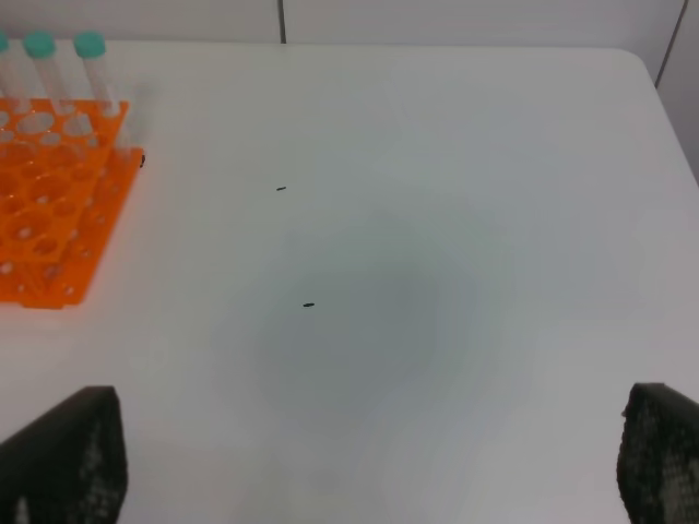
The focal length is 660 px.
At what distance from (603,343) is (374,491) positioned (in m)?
0.188

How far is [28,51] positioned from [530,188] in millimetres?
395

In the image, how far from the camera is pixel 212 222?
0.518 m

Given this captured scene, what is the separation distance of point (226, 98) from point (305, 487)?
37.9cm

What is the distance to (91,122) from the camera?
522mm

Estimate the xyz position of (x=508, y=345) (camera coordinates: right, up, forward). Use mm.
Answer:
(105, -56, 449)

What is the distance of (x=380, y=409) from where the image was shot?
1.363 feet

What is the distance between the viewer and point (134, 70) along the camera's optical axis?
25.45 inches

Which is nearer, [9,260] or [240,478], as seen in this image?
[240,478]

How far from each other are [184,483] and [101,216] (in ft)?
0.734

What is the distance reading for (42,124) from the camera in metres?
0.518

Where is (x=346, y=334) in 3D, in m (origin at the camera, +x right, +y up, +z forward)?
(-0.003, -0.049, 0.452)

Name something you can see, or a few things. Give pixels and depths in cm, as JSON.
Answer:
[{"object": "rack", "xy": [56, 206], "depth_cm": 46.8}, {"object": "bare white table", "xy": [437, 165], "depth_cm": 56.6}]

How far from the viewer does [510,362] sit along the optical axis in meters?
0.440

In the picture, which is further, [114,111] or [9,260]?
[114,111]

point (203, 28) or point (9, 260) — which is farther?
point (203, 28)

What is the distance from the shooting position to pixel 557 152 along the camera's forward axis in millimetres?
579

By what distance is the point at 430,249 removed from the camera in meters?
0.504
